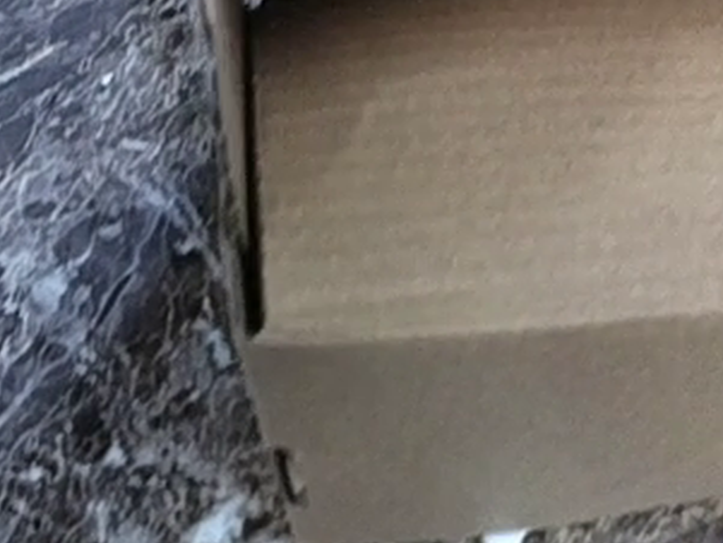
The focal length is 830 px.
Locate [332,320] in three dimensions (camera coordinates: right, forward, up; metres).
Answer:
(-0.003, 0.094, -0.006)

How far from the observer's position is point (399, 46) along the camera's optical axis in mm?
112

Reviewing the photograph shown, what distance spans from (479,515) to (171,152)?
13.7cm

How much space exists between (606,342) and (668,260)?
1.3 centimetres

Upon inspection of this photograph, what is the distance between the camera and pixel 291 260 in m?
0.098

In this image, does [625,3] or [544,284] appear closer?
[544,284]

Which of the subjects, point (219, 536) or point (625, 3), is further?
point (219, 536)

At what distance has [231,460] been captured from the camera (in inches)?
7.42

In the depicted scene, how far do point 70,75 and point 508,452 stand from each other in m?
0.195

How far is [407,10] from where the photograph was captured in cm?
11.6

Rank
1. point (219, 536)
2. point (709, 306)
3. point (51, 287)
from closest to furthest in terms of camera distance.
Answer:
point (709, 306) < point (219, 536) < point (51, 287)

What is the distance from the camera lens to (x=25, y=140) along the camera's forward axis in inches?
9.42

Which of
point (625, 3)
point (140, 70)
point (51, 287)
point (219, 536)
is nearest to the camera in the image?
point (625, 3)

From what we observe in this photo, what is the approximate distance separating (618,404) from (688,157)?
3.7 centimetres

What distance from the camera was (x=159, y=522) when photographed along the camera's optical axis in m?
0.181

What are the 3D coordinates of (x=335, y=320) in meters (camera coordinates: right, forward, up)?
(-0.003, 0.094, -0.006)

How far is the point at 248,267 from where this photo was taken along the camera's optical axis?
99 millimetres

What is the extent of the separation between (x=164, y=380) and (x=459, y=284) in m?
0.123

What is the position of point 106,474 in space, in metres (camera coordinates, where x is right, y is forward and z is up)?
(-0.061, 0.186, -0.048)

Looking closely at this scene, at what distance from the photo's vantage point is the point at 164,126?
240mm

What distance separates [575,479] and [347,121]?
0.267 ft

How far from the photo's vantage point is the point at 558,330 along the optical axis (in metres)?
0.093

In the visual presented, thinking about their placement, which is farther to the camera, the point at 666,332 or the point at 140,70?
the point at 140,70
